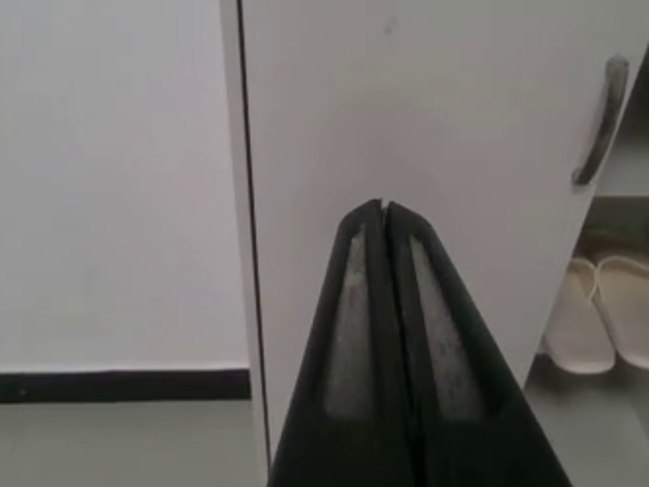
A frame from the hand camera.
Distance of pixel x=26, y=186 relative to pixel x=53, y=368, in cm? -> Roughly 34.5cm.
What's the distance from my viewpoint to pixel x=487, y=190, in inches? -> Roughly 18.4in from the viewpoint.
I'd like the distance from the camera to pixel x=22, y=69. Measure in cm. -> Approximately 69.4cm.
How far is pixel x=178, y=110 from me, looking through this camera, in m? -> 0.731m or so.
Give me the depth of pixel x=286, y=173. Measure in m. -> Approximately 0.442m.
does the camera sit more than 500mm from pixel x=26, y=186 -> yes
